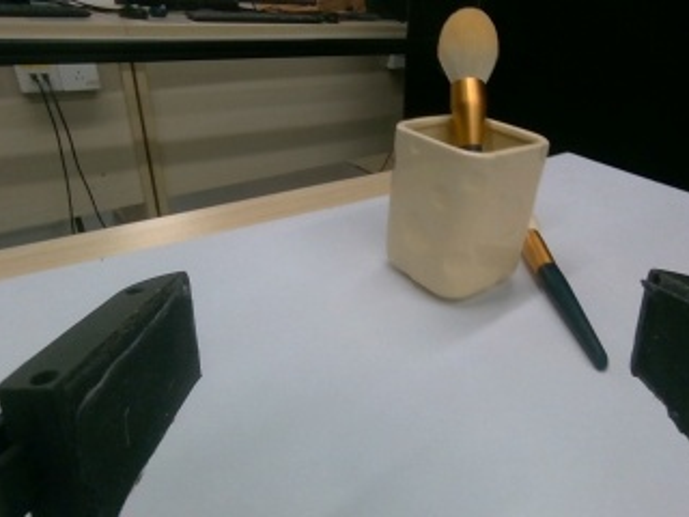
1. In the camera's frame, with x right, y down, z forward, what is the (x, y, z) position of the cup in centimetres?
(5.7, -4.1, 28.1)
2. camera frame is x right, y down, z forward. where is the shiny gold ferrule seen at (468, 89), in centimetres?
(7.1, -11.9, 32.7)
